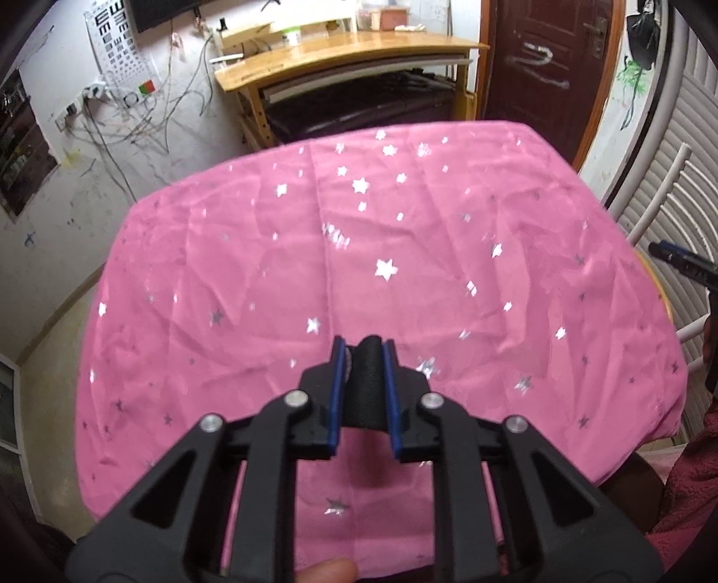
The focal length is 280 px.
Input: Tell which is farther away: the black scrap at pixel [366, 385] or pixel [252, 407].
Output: Pixel [252, 407].
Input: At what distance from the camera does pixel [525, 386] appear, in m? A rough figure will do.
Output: 0.14 meters.
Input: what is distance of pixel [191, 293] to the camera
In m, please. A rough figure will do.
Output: 0.19 meters.
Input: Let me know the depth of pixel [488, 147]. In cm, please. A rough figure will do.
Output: 27 centimeters.
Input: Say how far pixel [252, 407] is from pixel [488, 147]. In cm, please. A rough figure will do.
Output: 34 centimeters.
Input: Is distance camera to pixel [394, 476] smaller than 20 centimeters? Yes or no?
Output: Yes.
